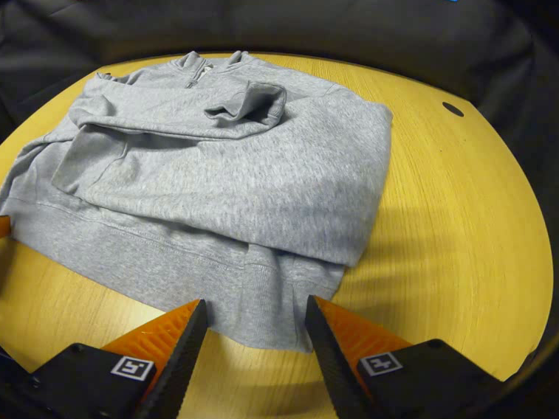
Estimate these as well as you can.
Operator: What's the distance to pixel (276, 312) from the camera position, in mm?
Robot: 128
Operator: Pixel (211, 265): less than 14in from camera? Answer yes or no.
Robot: Yes
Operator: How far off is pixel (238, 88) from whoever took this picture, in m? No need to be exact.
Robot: 0.30
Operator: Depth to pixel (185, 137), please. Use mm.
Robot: 188
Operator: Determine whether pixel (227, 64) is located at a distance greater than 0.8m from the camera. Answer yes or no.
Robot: No
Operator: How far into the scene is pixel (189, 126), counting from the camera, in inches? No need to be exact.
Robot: 8
